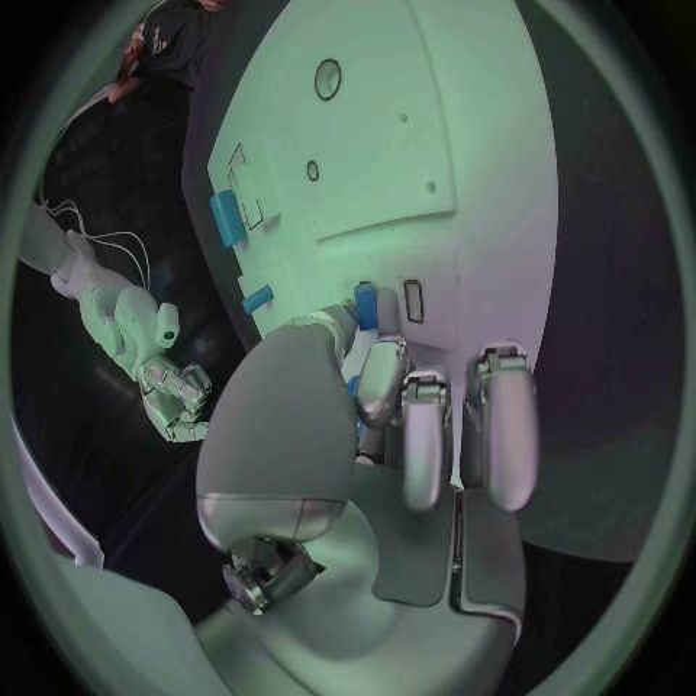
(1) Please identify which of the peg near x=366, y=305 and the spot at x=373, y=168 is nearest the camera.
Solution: The spot at x=373, y=168, it seems.
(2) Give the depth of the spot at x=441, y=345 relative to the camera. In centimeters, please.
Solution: 13.0cm or so.
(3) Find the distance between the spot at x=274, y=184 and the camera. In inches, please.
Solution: Somewhere near 6.1in.
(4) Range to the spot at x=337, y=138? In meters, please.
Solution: About 0.095m.
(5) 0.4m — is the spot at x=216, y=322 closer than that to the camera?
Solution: no
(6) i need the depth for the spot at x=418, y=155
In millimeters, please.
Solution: I'd say 76mm.
